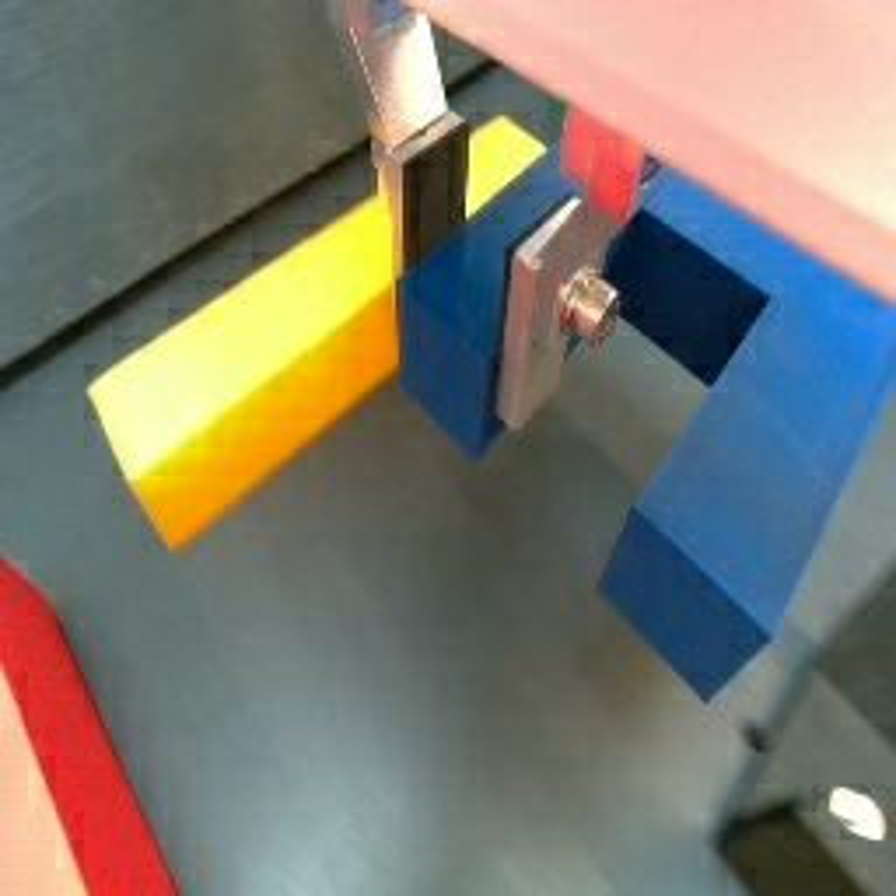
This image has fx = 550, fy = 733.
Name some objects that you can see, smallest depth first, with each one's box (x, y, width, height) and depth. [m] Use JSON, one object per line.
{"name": "red block", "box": [0, 560, 175, 336], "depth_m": 0.130}
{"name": "yellow rectangular block", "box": [88, 119, 454, 427], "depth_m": 0.179}

